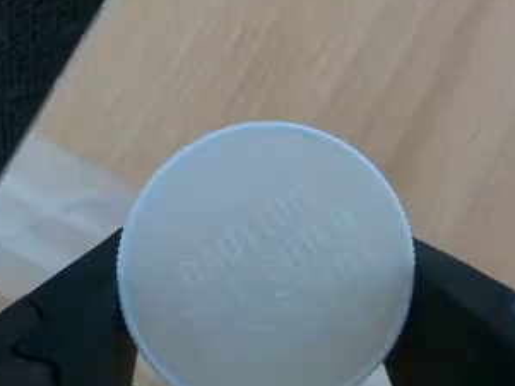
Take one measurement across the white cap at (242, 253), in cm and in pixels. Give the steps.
Physical size ≈ 4.3 cm
Opposite edges: (141, 193), (393, 344)
Size in pixels = √((393 - 141)² + (344 - 193)²) = 294 px
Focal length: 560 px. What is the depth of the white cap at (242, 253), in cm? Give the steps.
Depth = focal length · physical size / size in pixels = 560 · 4.3 / 294 = 8.2 cm
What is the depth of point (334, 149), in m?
0.083
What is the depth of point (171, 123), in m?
0.161
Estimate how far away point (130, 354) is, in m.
0.094
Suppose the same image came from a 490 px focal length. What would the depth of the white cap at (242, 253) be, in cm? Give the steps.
Depth = focal length · physical size / size in pixels = 490 · 4.3 / 294 = 7.2 cm
